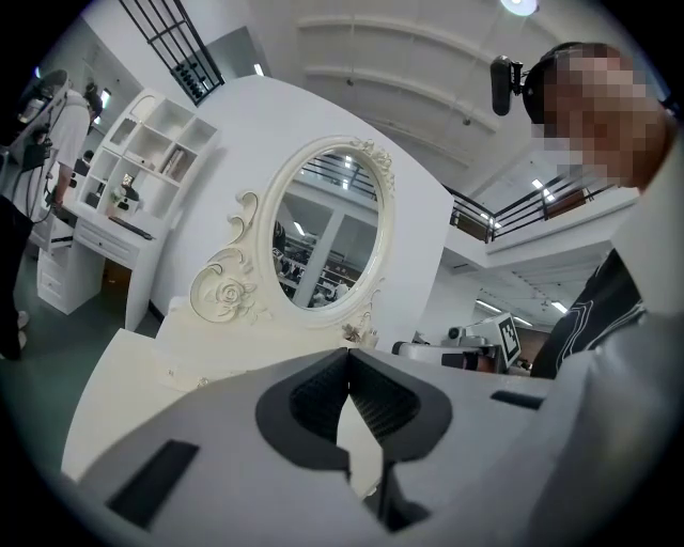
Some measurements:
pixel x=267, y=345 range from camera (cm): 39.5
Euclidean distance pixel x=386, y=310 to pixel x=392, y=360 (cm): 74.5
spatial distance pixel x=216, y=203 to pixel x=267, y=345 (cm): 37.9
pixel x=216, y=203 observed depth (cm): 28.9
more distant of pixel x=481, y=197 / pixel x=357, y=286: pixel x=481, y=197
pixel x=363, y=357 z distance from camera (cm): 9.1
